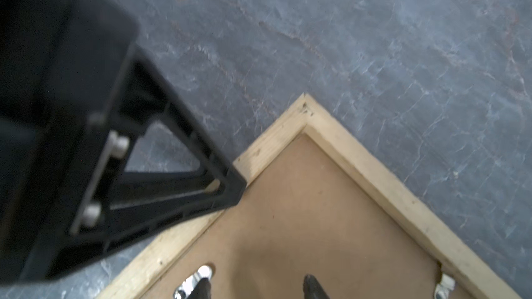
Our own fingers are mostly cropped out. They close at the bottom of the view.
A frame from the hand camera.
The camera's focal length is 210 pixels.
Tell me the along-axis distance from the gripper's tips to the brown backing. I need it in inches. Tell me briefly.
Estimated 1.5 in.

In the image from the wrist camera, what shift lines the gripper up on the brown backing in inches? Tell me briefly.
1.2 in to the right and 0.1 in up.

